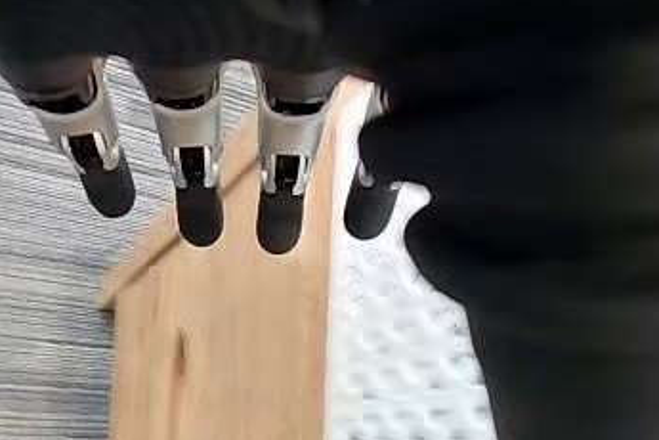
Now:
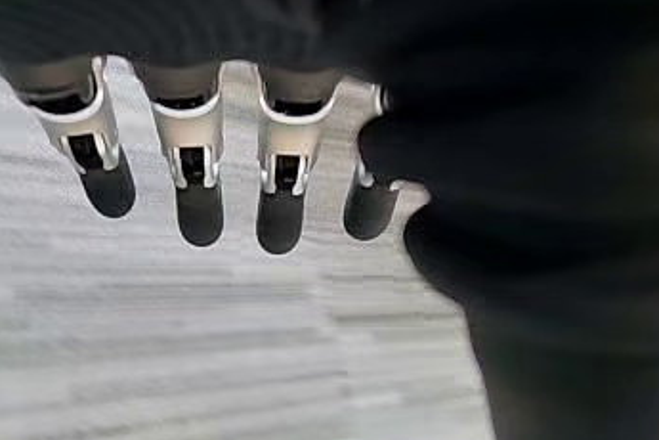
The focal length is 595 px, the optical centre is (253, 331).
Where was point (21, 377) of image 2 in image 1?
hidden
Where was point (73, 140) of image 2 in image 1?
on the gripper
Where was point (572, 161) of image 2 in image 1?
on the gripper
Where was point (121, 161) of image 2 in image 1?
on the gripper
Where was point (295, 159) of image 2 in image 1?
on the gripper
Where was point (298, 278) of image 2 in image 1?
hidden
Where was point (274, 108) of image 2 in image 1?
on the gripper
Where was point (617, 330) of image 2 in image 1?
on the gripper
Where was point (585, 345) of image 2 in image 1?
on the gripper
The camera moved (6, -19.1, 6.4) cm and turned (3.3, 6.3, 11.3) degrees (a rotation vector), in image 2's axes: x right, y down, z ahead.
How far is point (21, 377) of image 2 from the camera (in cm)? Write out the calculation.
Same point in image 1: hidden, so can't triangulate
Depth ≈ 59.3 cm
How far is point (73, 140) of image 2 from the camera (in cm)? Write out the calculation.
Same point in image 1: it moves with the camera, so can't triangulate
Depth ≈ 15.0 cm
